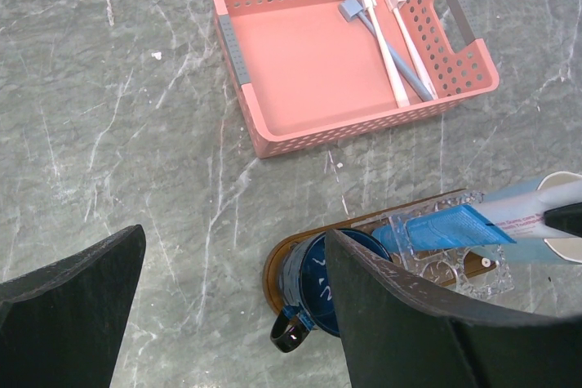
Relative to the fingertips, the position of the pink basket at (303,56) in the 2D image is higher.
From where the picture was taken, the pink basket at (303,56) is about 45.7 centimeters away.
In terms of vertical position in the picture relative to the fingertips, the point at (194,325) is further down.
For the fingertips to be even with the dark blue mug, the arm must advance 2.2 centimeters.
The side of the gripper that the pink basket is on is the right.
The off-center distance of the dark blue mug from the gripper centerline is 5.3 centimeters right.
